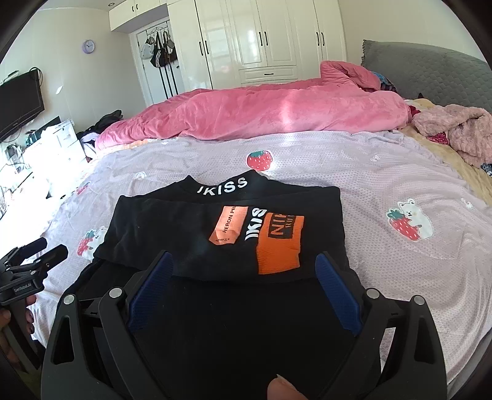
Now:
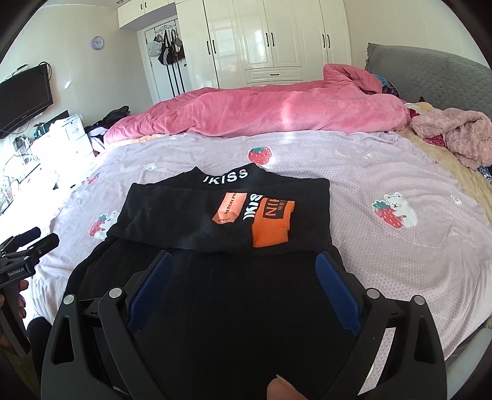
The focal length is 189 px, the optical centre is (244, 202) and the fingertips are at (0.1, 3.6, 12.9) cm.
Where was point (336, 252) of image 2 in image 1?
[354, 275]
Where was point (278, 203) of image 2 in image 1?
[285, 219]
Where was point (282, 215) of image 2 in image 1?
[290, 235]
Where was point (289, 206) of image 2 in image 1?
[298, 222]
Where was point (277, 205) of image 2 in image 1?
[284, 222]
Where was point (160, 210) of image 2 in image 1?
[149, 228]
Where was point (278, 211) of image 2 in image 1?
[286, 229]
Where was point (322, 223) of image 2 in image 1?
[336, 242]
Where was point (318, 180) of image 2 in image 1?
[328, 189]
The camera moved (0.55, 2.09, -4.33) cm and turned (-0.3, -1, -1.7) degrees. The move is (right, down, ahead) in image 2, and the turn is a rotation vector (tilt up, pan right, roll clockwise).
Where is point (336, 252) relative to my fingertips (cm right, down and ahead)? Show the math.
In image 1: (354, 275)
Lens distortion: too large to triangulate
Estimated depth ≈ 20.3 cm
Right of the camera ≈ 11.1 cm
Down from the camera ≈ 6.1 cm
Offset = (right, down, depth) - fingertips = (11.1, 6.1, 20.3) - (0.1, 3.6, 12.9) = (11.0, 2.5, 7.4) cm
If I closed now, would that point be between the fingertips? no
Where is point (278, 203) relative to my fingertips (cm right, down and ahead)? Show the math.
In image 1: (285, 219)
Lens distortion: small
With the camera's turn undone = (285, 219) rotated by (0.3, 1, 1.7) degrees = (288, 219)
Shift in y = 219 - 203 = 16 px
Pixels from centre = 219 - 202 = 17 px
Depth = (focal length × move down - pixels from centre × move ahead) / shift = (189 × 2.09 - 17 × (-4.33)) / 16 = (395.01 - (-73.61)) / 16 = 468.62 / 16 = 29.3 cm
Right of the camera = (x - centre x) × depth / focal length = (278 - 244) × 29.3 / 189 = 5.3 cm
Down from the camera = (y - centre y) × depth / focal length = (203 - 202) × 29.3 / 189 = 0.2 cm
Offset = (right, down, depth) - fingertips = (5.3, 0.2, 29.3) - (0.1, 3.6, 12.9) = (5.2, -3.4, 16.4) cm
If I closed now, would that point be between the fingertips? no
